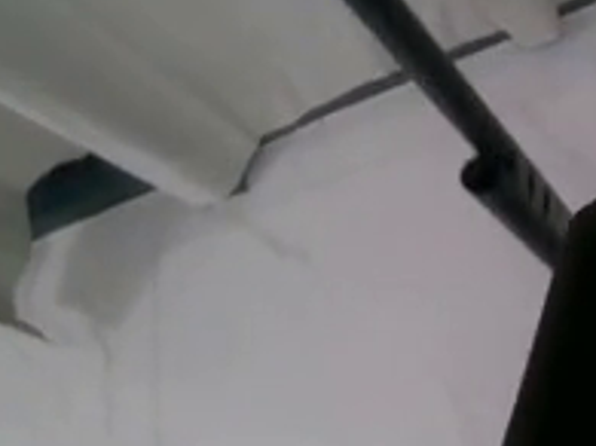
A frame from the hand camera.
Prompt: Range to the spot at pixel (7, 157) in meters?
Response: 1.70

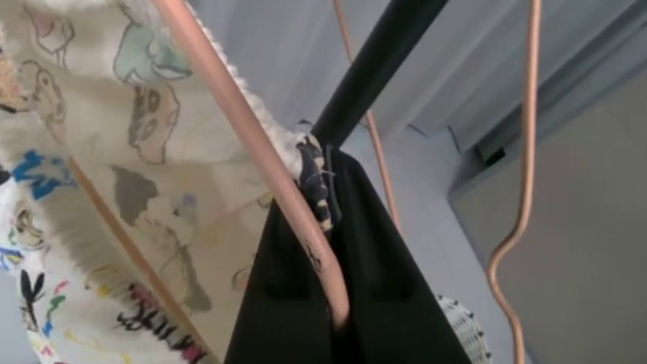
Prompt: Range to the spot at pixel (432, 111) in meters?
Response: 1.53

